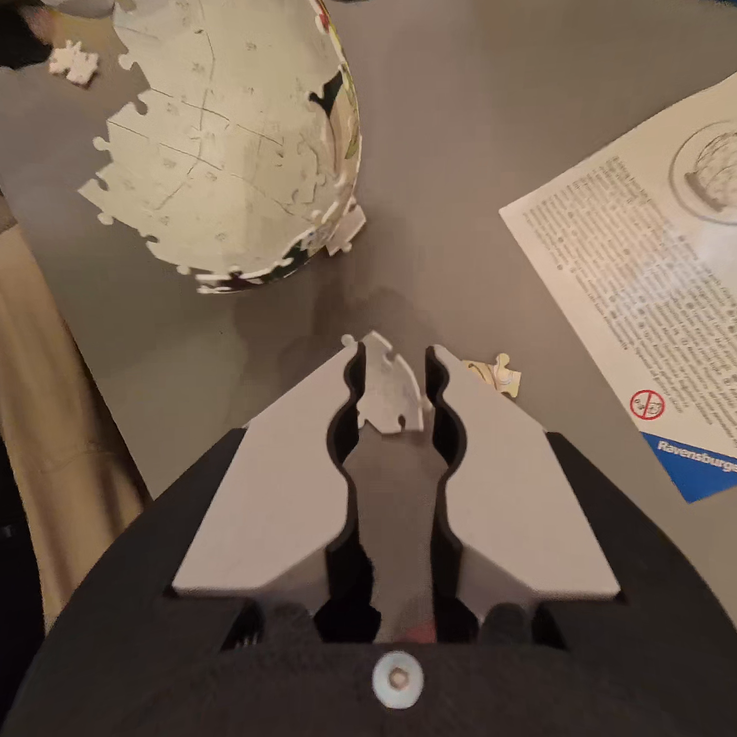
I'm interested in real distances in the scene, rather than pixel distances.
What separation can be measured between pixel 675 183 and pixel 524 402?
114mm

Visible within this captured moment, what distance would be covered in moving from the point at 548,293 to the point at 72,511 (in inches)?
11.89

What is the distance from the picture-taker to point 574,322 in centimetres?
17.7

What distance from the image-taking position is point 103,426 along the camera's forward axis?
0.305 metres

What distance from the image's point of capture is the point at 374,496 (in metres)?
0.188

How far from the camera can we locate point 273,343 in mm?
232

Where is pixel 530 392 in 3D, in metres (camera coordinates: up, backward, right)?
(-0.011, -0.176, 0.070)

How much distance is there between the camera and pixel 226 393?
23.4cm

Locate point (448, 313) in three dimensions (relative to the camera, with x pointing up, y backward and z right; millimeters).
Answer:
(25, -199, 39)

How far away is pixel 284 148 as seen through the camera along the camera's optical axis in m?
0.196

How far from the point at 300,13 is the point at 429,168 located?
0.092 meters

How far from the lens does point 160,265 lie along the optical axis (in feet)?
0.919

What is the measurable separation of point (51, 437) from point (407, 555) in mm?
254

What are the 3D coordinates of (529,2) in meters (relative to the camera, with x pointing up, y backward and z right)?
(0.195, -0.232, 0.088)

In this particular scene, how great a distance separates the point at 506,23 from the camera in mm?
233

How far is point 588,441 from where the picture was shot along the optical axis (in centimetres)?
16.2

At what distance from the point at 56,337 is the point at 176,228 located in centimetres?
15.8
